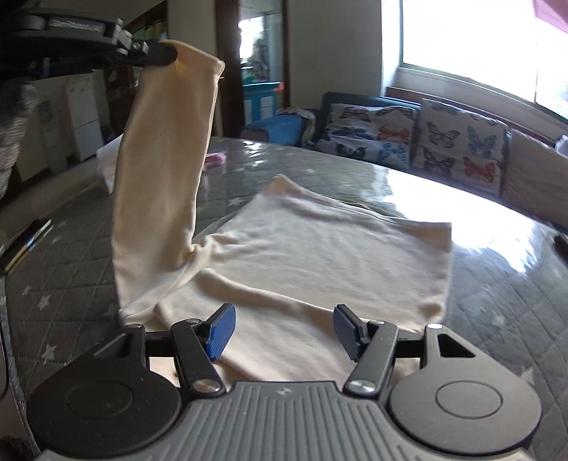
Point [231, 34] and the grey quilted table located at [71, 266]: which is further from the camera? Point [231, 34]
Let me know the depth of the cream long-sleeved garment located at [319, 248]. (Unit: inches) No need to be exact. About 12 in
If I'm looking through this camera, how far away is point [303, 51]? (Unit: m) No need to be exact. About 1.70 m
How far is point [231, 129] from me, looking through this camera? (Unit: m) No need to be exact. About 2.62 m
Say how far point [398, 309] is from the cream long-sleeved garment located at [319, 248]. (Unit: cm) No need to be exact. About 12 cm
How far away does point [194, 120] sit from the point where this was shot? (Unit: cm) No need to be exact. About 18 cm
